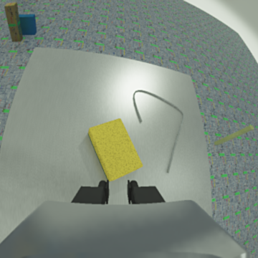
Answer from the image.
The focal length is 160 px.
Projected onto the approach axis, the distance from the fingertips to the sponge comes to one hundred sixty-five millimetres.
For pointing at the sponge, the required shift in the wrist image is up.
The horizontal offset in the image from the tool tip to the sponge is seven millimetres to the left.
